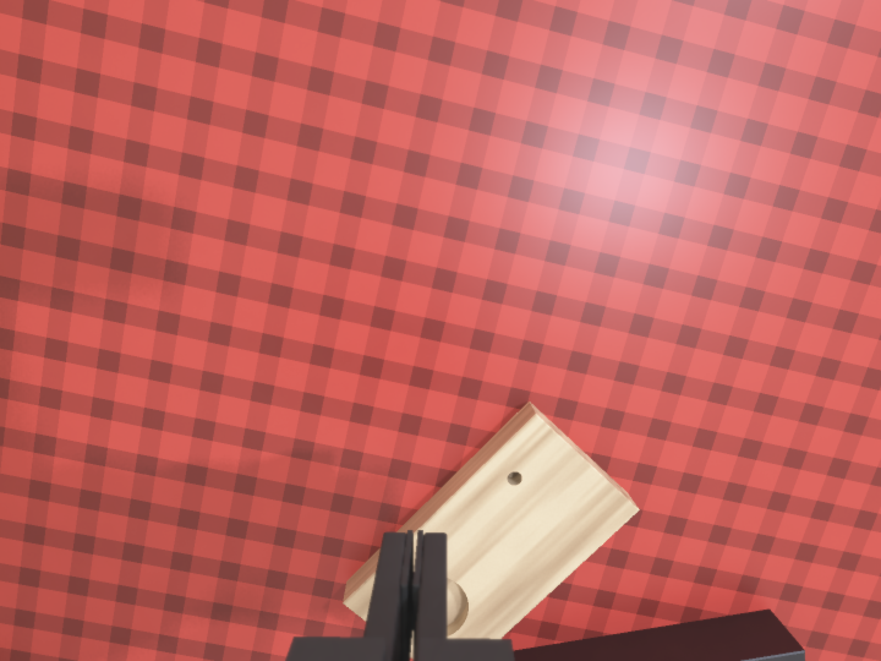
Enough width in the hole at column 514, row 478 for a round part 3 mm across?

yes

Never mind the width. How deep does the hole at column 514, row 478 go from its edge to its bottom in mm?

~7 mm

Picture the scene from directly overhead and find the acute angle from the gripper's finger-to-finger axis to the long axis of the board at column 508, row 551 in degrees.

~47 degrees

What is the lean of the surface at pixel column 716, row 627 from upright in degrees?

~0 degrees

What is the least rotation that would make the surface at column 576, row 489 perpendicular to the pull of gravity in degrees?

~0 degrees

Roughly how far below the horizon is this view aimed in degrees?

~78 degrees

